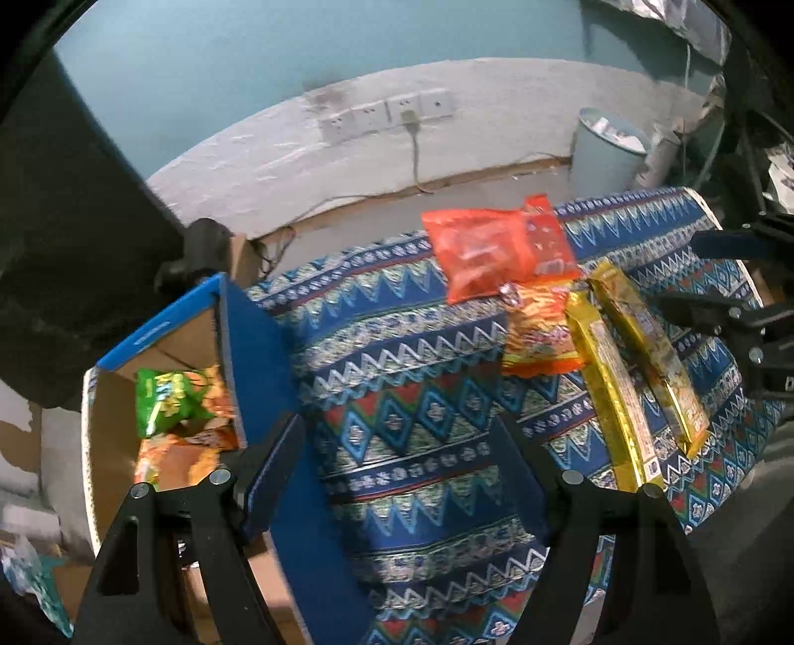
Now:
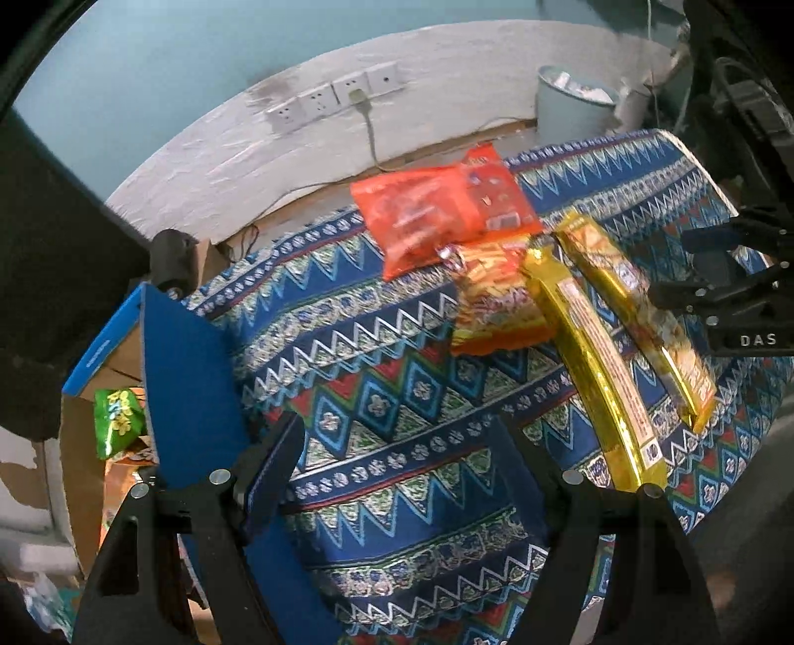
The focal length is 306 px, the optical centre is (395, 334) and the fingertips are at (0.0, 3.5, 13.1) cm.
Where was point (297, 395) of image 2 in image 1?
[363, 396]
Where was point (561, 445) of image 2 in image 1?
[579, 458]
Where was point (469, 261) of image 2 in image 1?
[525, 298]
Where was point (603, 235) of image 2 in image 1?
[629, 286]
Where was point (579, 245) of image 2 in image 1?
[609, 293]
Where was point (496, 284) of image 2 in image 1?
[546, 321]
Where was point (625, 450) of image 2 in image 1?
[631, 465]
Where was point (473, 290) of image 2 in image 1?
[526, 323]
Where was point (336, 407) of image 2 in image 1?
[400, 410]
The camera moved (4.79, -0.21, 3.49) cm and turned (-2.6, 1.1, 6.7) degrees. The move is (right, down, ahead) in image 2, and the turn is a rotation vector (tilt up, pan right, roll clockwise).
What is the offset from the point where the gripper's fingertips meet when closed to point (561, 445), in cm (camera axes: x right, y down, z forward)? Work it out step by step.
Match in image 1: (579, 458)
Lens distortion: too large to triangulate
Estimated depth ≈ 18.9 cm
Right of the camera ≈ 12.1 cm
Down from the camera ≈ 8.1 cm
Offset = (right, down, depth) − fingertips = (12.1, 8.1, 18.9) − (0.0, 3.5, 13.1) = (12.1, 4.6, 5.8) cm
Between the fingers? no
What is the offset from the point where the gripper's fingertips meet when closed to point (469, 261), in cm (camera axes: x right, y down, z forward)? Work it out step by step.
Match in image 1: (525, 298)
Lens distortion: too large to triangulate
Estimated depth ≈ 20.0 cm
Right of the camera ≈ 5.1 cm
Down from the camera ≈ -5.0 cm
Offset = (right, down, depth) − fingertips = (5.1, -5.0, 20.0) − (0.0, 3.5, 13.1) = (5.1, -8.5, 6.9) cm
Between the fingers? no
